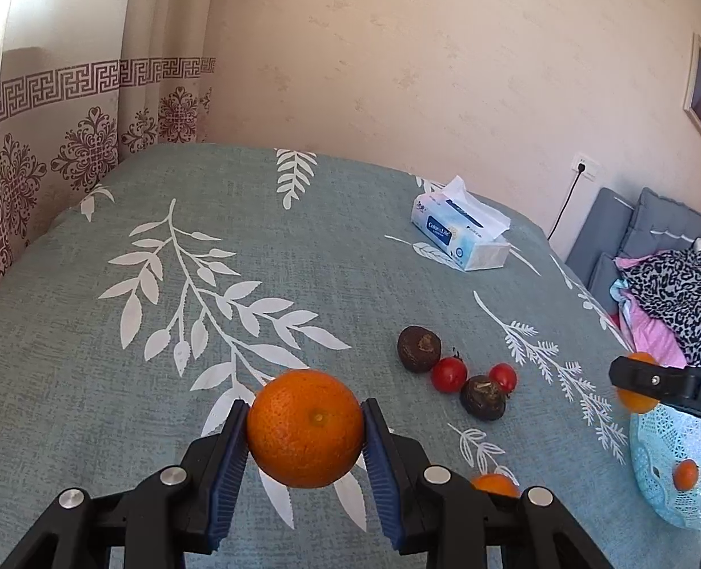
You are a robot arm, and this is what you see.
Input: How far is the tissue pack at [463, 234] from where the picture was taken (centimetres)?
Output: 42.2 cm
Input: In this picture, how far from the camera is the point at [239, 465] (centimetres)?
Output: 8.6 cm
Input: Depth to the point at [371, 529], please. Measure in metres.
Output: 0.166 m
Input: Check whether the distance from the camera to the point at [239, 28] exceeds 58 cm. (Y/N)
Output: Y
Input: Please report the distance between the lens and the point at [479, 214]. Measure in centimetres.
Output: 45.0 cm
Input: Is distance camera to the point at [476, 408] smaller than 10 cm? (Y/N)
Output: N
